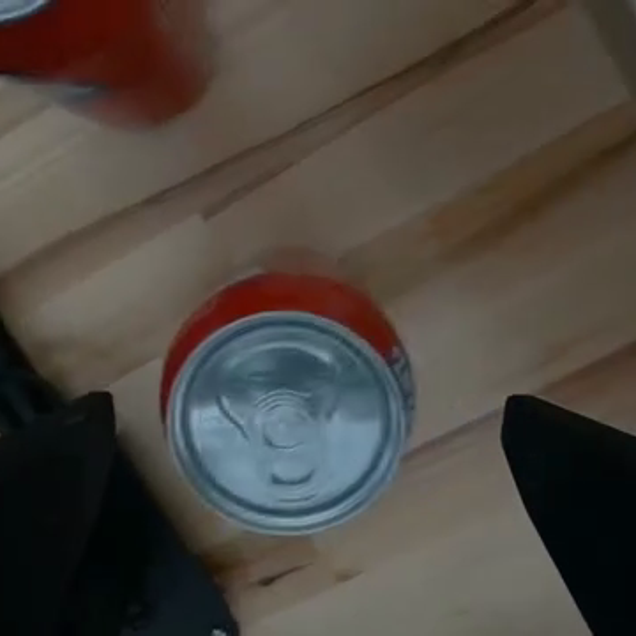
Question: What's the depth to the upright red can @ (285, 421)?
Answer: 13.7 cm

Question: side-to-side offset of the upright red can @ (285, 421) from fingertips
Answer: left 0.5 cm

